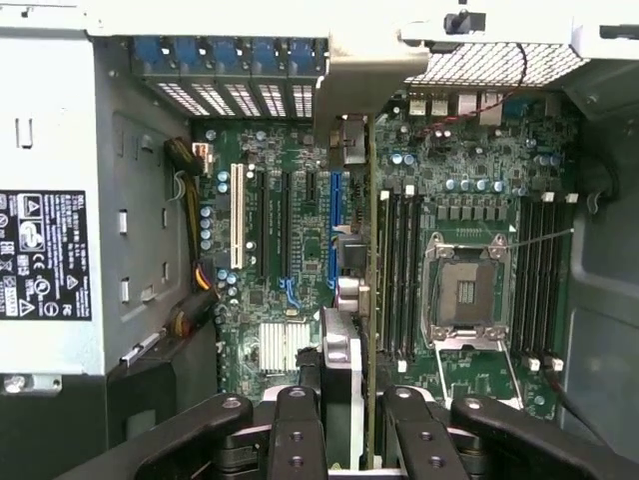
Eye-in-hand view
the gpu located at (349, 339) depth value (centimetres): 12.8
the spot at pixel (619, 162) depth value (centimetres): 29.0
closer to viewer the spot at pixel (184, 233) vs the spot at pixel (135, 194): spot at pixel (135, 194)
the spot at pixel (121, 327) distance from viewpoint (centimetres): 21.6
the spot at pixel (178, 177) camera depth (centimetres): 28.7
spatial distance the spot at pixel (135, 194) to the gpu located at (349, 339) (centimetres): 16.8
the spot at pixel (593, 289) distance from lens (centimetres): 31.7
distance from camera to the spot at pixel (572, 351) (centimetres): 33.9
